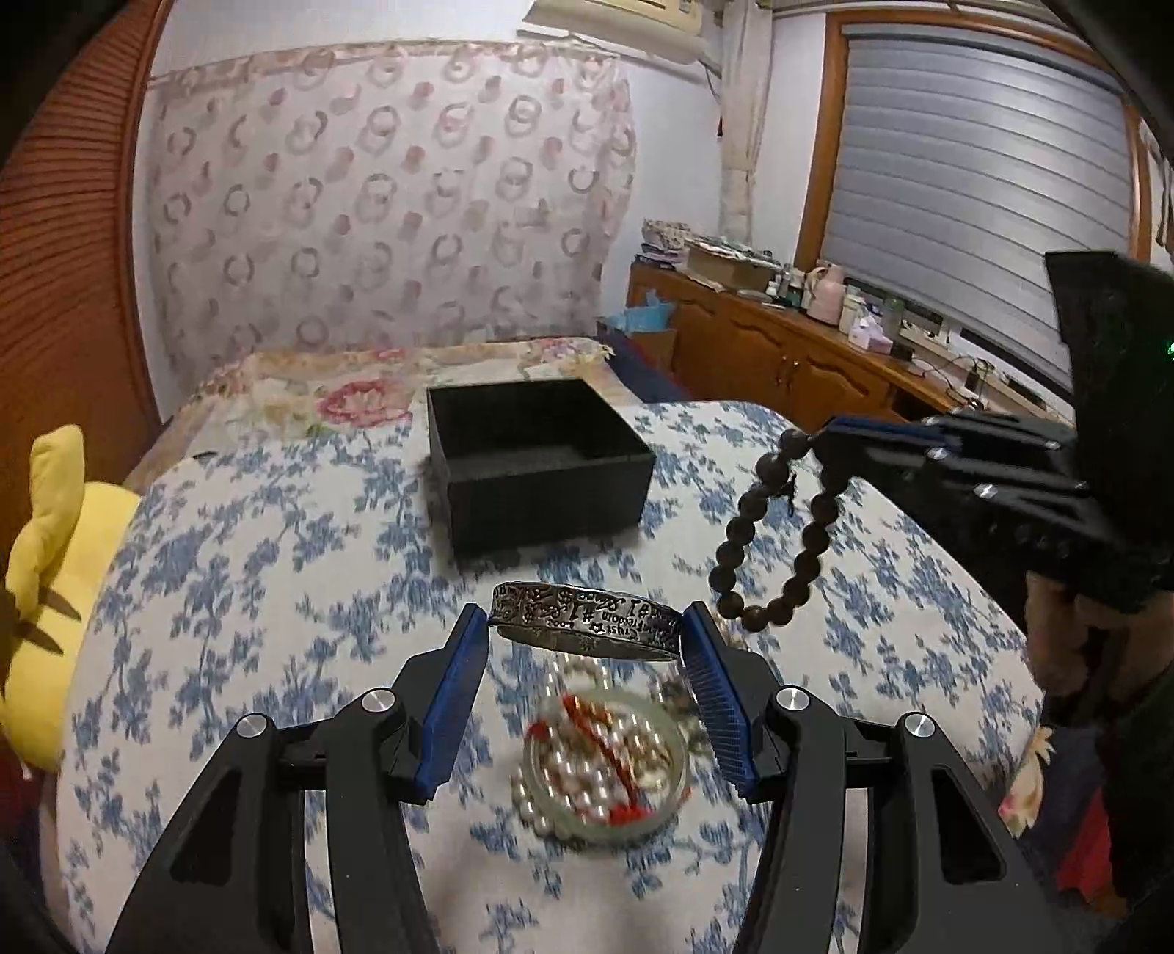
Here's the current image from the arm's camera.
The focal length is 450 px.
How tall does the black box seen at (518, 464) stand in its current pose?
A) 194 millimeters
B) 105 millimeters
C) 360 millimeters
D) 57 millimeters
D) 57 millimeters
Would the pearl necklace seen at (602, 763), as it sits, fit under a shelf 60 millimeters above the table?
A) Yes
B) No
A) Yes
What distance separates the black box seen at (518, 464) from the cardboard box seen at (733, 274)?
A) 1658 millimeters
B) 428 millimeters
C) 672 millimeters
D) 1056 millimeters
A) 1658 millimeters
